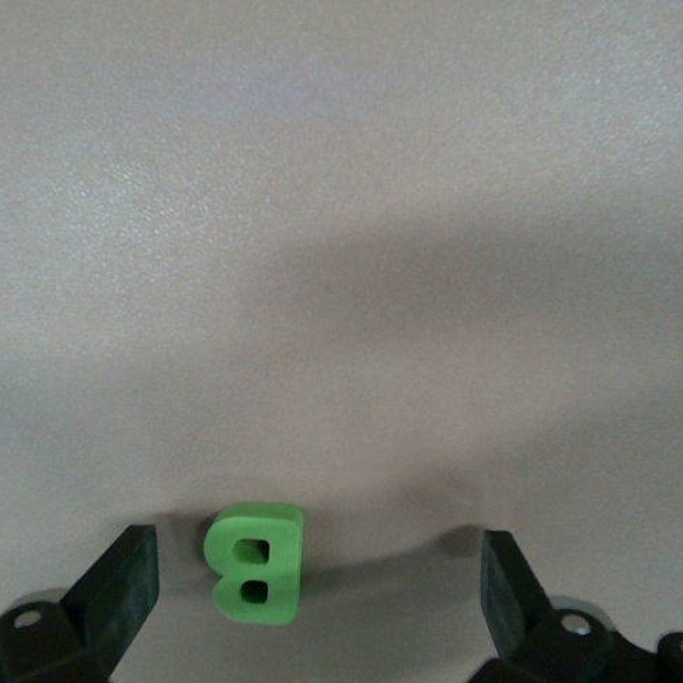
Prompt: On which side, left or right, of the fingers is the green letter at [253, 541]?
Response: Left, judging by the image.

